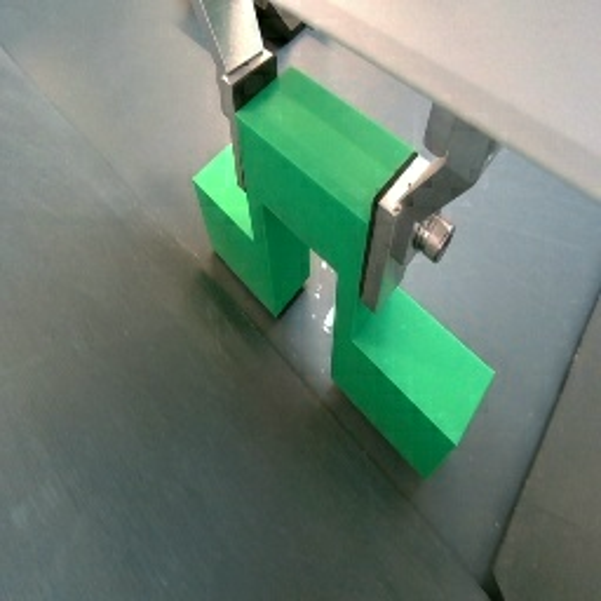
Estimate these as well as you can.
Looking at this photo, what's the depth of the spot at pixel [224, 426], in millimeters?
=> 143
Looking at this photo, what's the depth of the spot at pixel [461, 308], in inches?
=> 8.8
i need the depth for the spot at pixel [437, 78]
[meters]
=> 0.071
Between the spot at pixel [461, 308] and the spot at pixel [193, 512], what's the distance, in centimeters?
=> 17.9
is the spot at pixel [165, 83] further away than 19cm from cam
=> yes
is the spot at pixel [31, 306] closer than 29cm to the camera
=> yes
